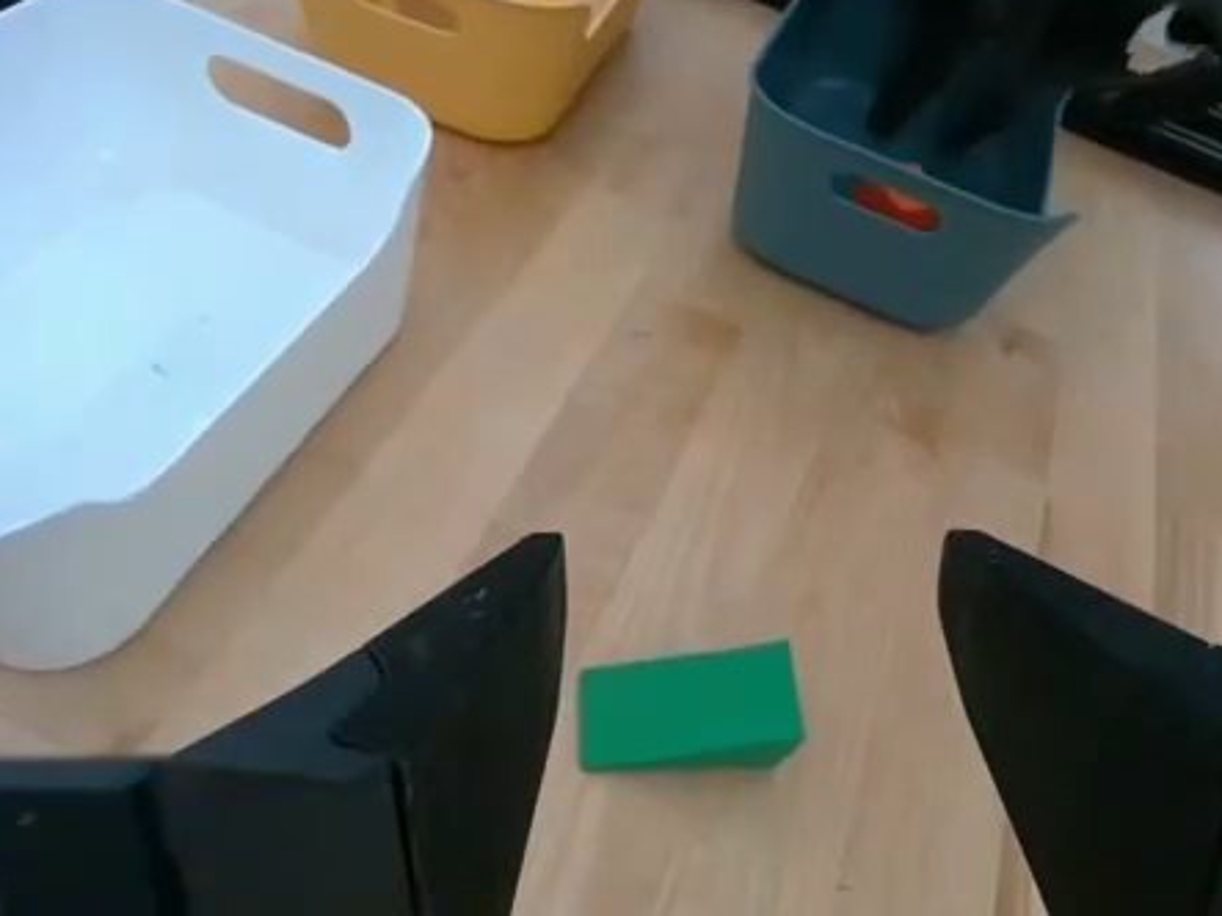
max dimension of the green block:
6 centimeters
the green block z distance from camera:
26 centimeters
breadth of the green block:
3 centimeters
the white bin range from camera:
30 centimeters
